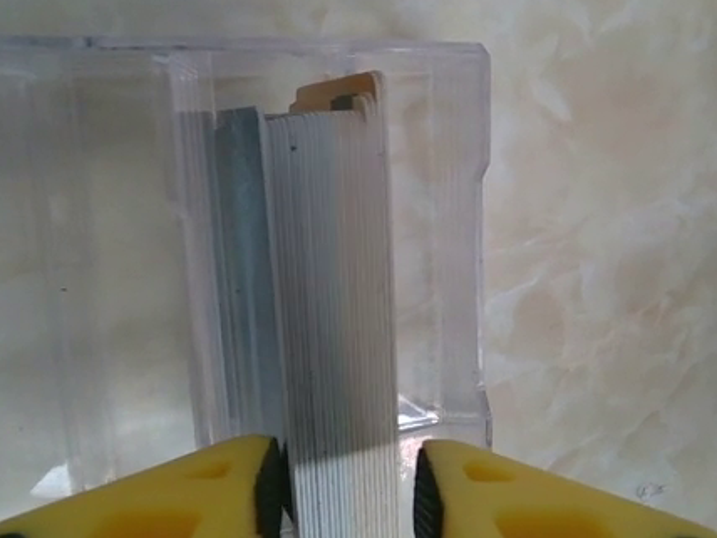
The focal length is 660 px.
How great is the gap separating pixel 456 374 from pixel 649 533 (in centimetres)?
13.2

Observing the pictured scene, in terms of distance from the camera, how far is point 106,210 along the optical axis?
0.147m

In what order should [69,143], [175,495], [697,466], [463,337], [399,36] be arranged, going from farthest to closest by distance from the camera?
[697,466] > [463,337] > [399,36] > [69,143] > [175,495]

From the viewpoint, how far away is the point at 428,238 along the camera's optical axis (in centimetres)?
18.5

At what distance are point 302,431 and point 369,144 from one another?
4.0 cm

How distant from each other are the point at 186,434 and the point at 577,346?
0.413 feet

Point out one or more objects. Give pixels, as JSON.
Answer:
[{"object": "clear plastic case", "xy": [20, 240]}]

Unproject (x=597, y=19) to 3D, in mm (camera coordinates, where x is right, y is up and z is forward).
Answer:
(72, 75, 195)

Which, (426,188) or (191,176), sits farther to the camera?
(426,188)

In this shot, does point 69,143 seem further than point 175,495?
Yes

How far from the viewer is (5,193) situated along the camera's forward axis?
0.453ft

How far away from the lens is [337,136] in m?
0.086

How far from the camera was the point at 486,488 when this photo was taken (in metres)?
0.076

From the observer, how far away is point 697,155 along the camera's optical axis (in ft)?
0.737

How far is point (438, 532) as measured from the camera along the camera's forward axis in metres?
0.079

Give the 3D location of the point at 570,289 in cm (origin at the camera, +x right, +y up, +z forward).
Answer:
(6.7, -0.6, 21.1)

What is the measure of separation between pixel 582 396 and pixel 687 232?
6.8 centimetres

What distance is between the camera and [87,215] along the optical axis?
146mm
